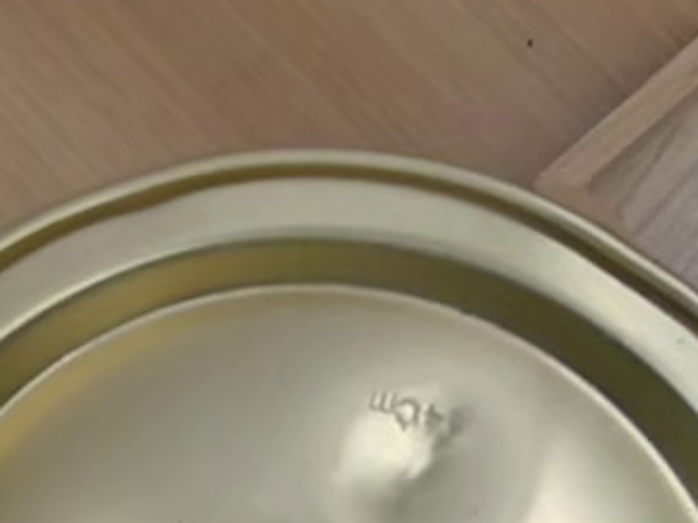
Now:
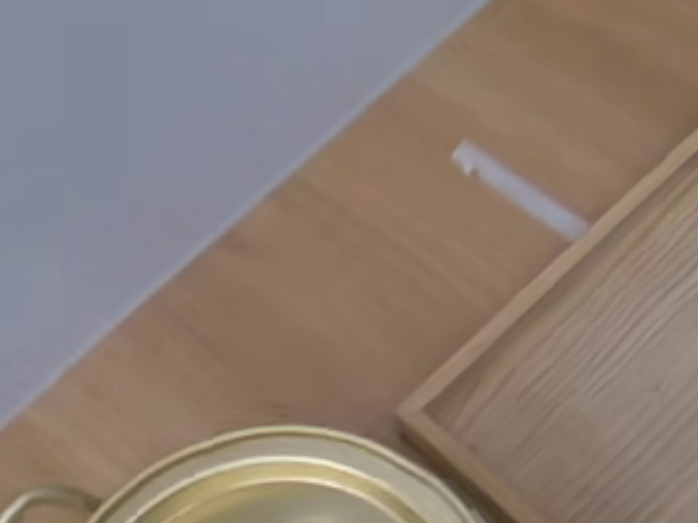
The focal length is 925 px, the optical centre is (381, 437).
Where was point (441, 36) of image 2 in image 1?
out of view
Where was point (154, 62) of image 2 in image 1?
out of view
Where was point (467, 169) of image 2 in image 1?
out of view
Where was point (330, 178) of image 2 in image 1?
out of view
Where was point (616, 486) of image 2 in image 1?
out of view
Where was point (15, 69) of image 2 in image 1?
out of view
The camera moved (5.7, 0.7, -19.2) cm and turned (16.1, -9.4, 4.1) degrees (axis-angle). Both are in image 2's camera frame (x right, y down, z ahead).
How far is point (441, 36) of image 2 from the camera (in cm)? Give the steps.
In image 1: out of view, so can't triangulate
Depth by eye ≈ 49.2 cm
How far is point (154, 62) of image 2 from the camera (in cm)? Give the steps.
In image 1: out of view, so can't triangulate
Depth by eye ≈ 37.1 cm
